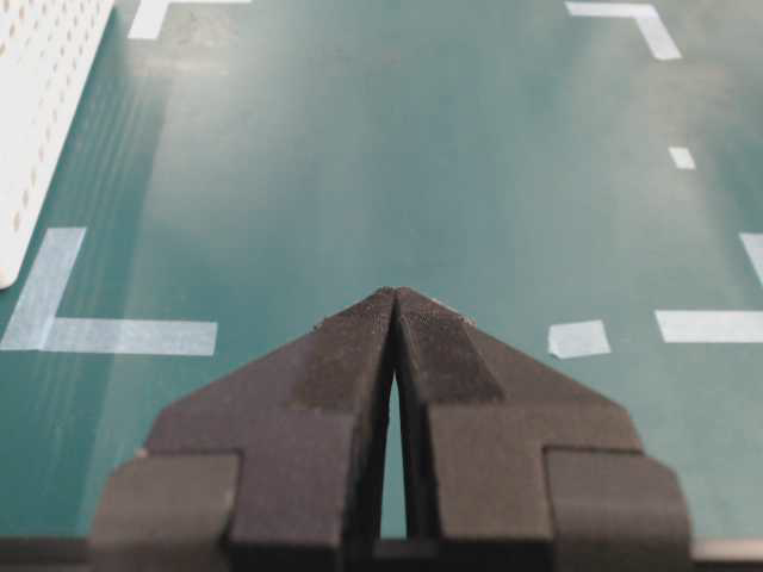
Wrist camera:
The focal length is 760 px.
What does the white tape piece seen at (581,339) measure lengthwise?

about 2.6 cm

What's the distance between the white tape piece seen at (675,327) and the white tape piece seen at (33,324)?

about 27.8 cm

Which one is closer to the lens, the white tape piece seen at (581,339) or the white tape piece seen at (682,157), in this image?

the white tape piece seen at (581,339)

